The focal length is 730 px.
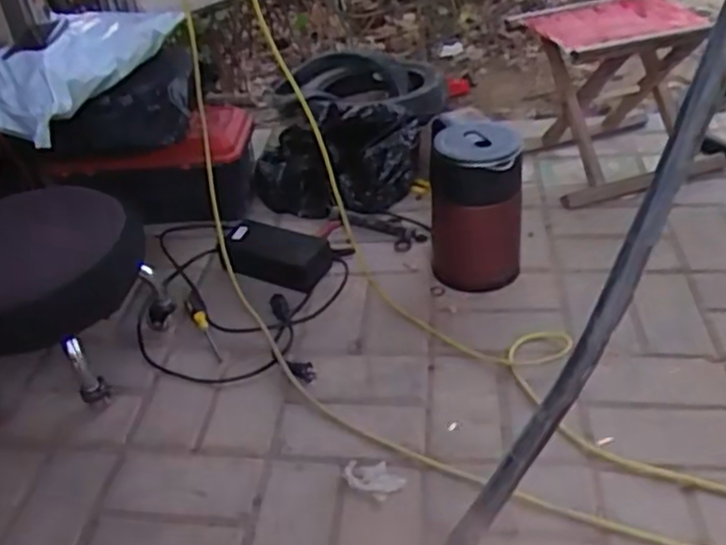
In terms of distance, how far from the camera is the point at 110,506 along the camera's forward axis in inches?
34.35

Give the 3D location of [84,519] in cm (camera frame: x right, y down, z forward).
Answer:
(-33.4, 29.6, 86.3)

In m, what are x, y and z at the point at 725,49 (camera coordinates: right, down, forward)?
(0.185, -0.114, 0.380)

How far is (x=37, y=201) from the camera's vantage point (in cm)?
108.4

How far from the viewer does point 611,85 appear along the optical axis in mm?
1756

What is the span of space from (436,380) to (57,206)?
23.93 inches

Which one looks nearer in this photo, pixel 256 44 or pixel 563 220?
pixel 563 220

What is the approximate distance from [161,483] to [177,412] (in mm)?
122

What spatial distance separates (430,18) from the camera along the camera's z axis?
2.097 metres

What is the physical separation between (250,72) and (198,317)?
1.109m

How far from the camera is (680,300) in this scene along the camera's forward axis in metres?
1.133

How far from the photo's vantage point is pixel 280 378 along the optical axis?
3.390 ft

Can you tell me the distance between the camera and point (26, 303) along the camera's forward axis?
0.952 metres

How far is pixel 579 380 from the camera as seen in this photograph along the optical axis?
44.7 cm

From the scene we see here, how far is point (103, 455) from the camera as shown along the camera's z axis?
37.48 inches

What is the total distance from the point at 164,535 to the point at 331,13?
66.79 inches

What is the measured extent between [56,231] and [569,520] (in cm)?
76.2

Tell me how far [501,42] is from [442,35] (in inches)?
6.61

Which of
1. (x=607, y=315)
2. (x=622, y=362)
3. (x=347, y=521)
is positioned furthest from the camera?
(x=622, y=362)

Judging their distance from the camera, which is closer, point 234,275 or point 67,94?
point 67,94

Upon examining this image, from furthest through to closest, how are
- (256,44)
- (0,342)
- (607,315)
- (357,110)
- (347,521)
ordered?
(256,44), (357,110), (0,342), (347,521), (607,315)

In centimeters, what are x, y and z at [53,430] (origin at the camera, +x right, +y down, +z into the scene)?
(-43.0, 22.0, 99.5)

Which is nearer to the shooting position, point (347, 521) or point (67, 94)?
point (347, 521)
